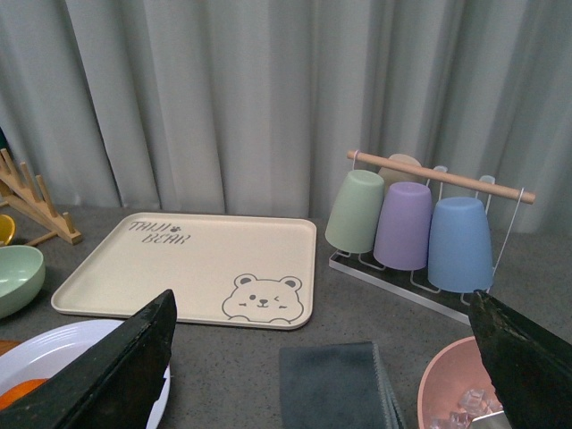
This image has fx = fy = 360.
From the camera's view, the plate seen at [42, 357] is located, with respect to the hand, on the left.
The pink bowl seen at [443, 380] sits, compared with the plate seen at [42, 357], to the right in the photo.
